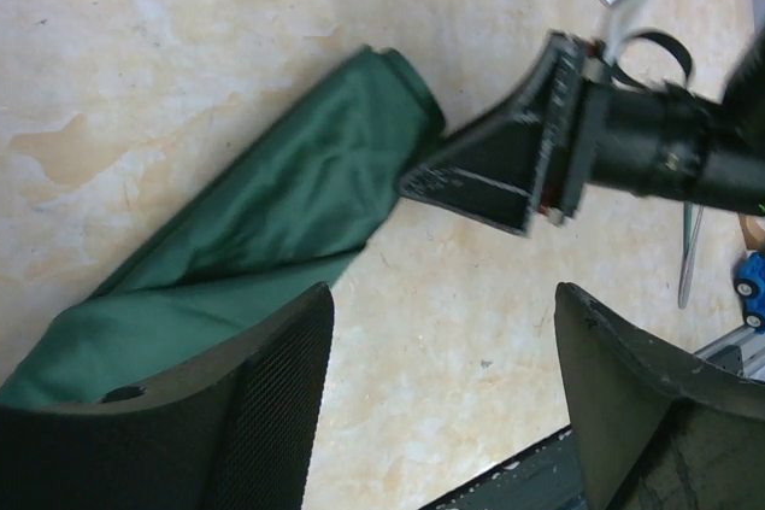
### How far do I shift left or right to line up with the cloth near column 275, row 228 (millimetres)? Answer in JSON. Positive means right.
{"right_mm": -89}

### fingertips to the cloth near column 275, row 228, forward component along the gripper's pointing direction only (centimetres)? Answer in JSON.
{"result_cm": 9.6}

